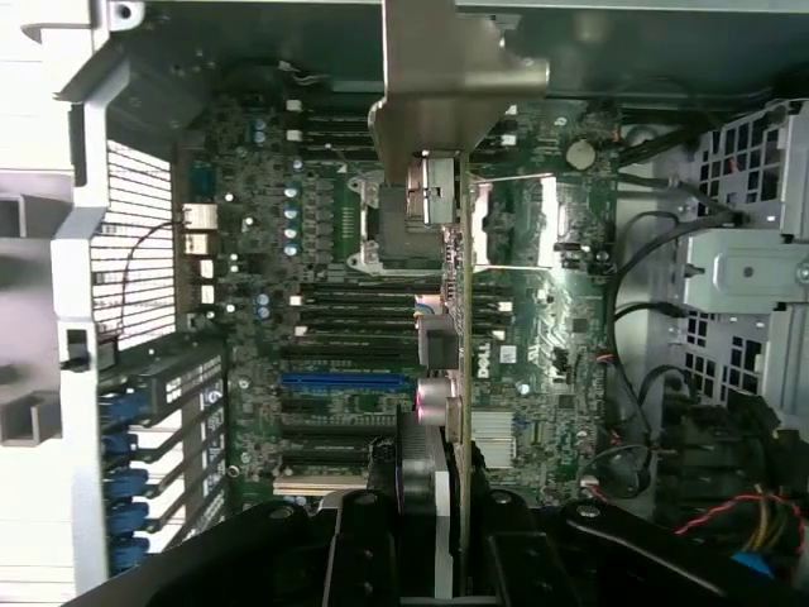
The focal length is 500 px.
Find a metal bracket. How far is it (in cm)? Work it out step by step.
Pixel: (746, 271)
Edge pixels: (746, 230), (746, 312)
Span in pixels = 312 - 230 = 82 px
True span ≈ 4.7 cm
Distance from the camera = focal length * true span / span in pixels = 500 * 4.7 / 82 = 28.7 cm
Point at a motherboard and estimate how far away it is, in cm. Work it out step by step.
Pixel: (321, 272)
Edge pixels: (191, 297), (602, 289)
Span in pixels = sqrt((602 - 191)^2 + (297 - 289)^2) = 411 px
True span ≈ 29.6 cm
Distance from the camera = focal length * true span / span in pixels = 500 * 29.6 / 411 = 36.0 cm
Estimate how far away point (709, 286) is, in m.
0.28
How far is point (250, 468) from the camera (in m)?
0.38
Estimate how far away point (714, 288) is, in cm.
28.2
